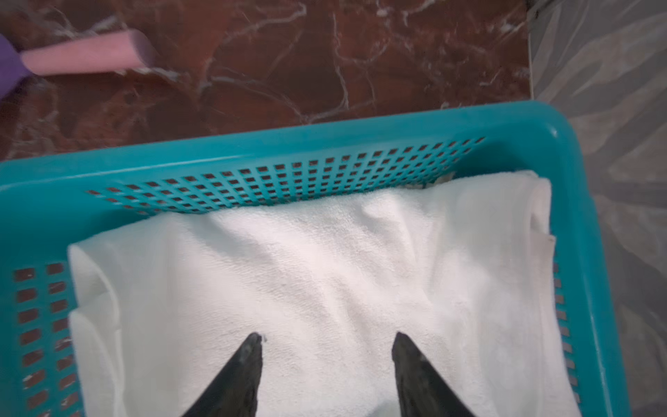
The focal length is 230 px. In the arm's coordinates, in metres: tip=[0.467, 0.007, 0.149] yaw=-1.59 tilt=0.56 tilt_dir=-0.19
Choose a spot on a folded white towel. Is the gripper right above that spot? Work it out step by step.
Folded white towel: pixel (324, 271)
Spot straight below the gripper: (310, 286)
Error right in the picture: about 0.012 m
Error up in the picture: about 0.011 m
Picture right, in the arm's axes = (cos(yaw), sin(yaw)) = (cos(-1.59), sin(-1.59)) = (-0.019, -1.000)
Picture up, in the arm's axes = (-sin(yaw), cos(yaw)) = (1.000, -0.019)
Move = error right * picture right + error up * picture up = 0.012 * (-0.019, -1.000) + 0.011 * (1.000, -0.019) = (0.011, -0.012) m
Target = tip + move = (0.467, 0.007) + (0.011, -0.012) = (0.478, -0.005) m
Distance to move = sqrt(0.011^2 + (-0.012)^2) = 0.016 m
Lined up (within 0.02 m)? 0.016 < 0.02, so yes
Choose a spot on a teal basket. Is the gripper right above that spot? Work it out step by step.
Teal basket: pixel (252, 151)
Spot straight below the gripper: (310, 286)
Error right in the picture: about -0.035 m
Error up in the picture: about 0.082 m
Picture right, in the arm's axes = (cos(yaw), sin(yaw)) = (cos(-1.59), sin(-1.59)) = (-0.019, -1.000)
Picture up, in the arm's axes = (-sin(yaw), cos(yaw)) = (1.000, -0.019)
Move = error right * picture right + error up * picture up = -0.035 * (-0.019, -1.000) + 0.082 * (1.000, -0.019) = (0.083, 0.033) m
Target = tip + move = (0.467, 0.007) + (0.083, 0.033) = (0.550, 0.040) m
Distance to move = sqrt(0.083^2 + 0.033^2) = 0.089 m
Lined up (within 0.02 m)? 0.089 >= 0.02, so no
